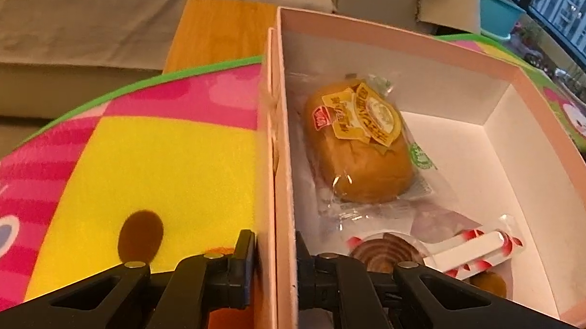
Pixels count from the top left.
Operator: As seen in the frame, should the wrapped swirl lollipop be carried up or down to reach the wrapped bun?
Options: up | down
Robot: up
Operator: When the wrapped swirl lollipop is moved to the pink cardboard box located at (x=556, y=143), is the motion up or down in the image?
Options: up | down
Robot: up
Operator: To put the wrapped swirl lollipop where the pink cardboard box located at (x=556, y=143) is, should it go right or left in the photo?
Options: left | right
Robot: right
Operator: Can you tell me if the pink cardboard box located at (x=556, y=143) is right or left of the wrapped bun in this shot?
Options: left | right
Robot: right
Operator: Does the wrapped bun span more than 7 cm in width?
Options: No | Yes
Robot: No
